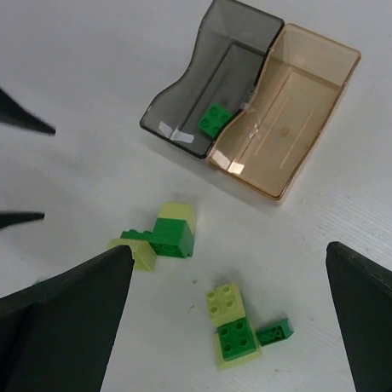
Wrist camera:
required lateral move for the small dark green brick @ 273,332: Right.
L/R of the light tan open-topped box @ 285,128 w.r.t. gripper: Right.
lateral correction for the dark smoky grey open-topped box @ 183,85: 6 centimeters left.
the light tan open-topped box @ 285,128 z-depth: 37 centimeters.
